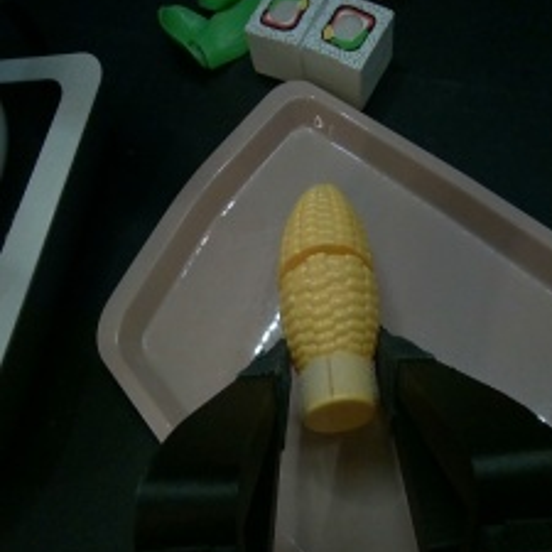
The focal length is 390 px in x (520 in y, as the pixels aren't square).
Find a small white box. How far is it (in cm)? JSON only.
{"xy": [347, 47], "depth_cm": 18.5}
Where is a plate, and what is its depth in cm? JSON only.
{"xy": [496, 295], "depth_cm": 15.6}
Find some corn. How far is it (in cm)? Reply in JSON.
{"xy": [327, 290], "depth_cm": 13.1}
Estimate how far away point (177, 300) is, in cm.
17.6
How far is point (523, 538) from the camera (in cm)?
7.0
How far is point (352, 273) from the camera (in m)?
0.134
